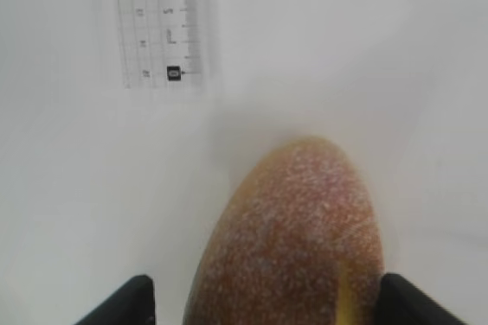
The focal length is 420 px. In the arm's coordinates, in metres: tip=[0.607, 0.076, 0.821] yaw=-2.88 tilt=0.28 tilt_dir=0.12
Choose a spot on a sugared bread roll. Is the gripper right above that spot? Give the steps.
Sugared bread roll: pixel (283, 285)
Going straight down, the gripper lands at: (264, 305)
Offset right in the image: about 0.006 m
Offset up in the image: about 0.012 m
Image right, in the arm's axes = (cos(yaw), sin(yaw)) = (cos(-2.88), sin(-2.88)) = (-0.966, -0.259)
Image up, in the arm's axes = (-sin(yaw), cos(yaw)) = (0.259, -0.966)
Move = offset right * image right + offset up * image up = 0.006 * (-0.966, -0.259) + 0.012 * (0.259, -0.966) = (-0.003, -0.013) m
Target = tip + move = (0.607, 0.076) + (-0.003, -0.013) = (0.604, 0.063) m
Length of the move = sqrt((-0.003)^2 + (-0.013)^2) = 0.013 m
Lined up (within 0.02 m)? 0.013 < 0.02, so yes
